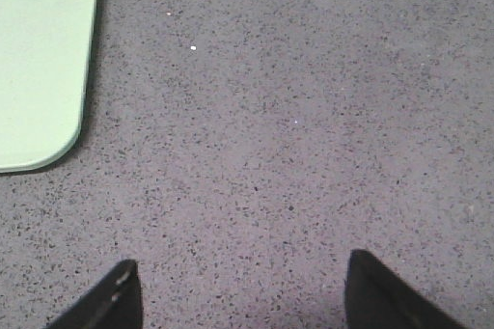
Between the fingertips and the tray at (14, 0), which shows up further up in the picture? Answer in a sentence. The tray at (14, 0) is further up in the picture.
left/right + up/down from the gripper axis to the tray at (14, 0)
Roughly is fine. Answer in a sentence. Move 21 cm left and 5 cm up.
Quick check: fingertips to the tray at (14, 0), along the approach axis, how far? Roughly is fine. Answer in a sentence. It's 35 cm.
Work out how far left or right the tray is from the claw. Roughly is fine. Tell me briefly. 21 cm left to line up with the tray.
